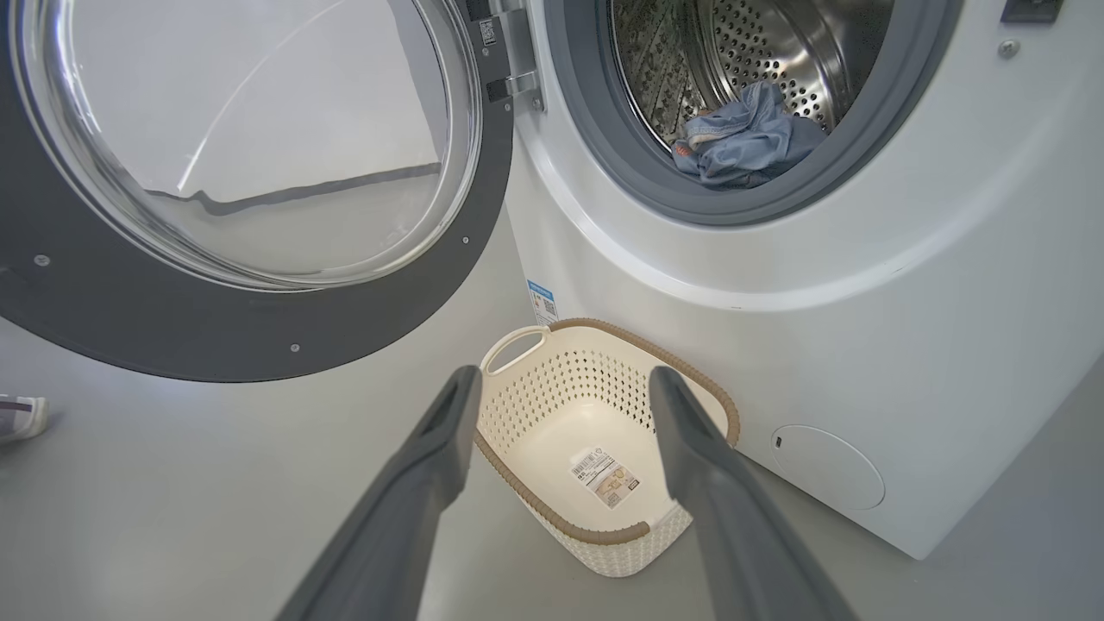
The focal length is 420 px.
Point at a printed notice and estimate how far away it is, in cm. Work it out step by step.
Position in the image: (599, 473)
Edges: (583, 457), (627, 496)
Apparent size = sqrt((627 - 583)**2 + (496 - 457)**2) = 59 px
Physical size ~ 7.3 cm
Distance from the camera = focal length * physical size / apparent size = 420 * 7.3 / 59 = 52.0 cm
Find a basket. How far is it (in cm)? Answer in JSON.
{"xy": [565, 432], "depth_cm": 58.0}
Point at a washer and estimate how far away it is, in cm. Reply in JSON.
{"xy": [806, 294], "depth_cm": 33.2}
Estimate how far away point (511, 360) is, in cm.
54.4
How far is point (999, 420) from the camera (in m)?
0.26
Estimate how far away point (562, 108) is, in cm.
44.7
